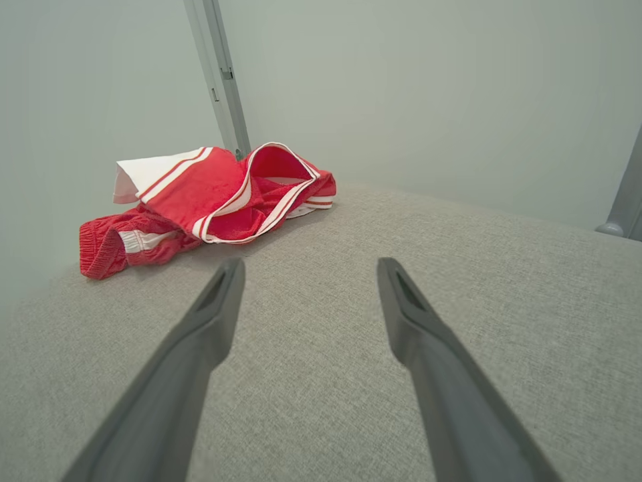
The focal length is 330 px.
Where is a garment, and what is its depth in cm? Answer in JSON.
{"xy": [214, 199], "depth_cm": 35.2}
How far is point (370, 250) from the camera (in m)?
0.320
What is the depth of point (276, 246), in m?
0.355
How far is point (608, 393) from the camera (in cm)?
17.5
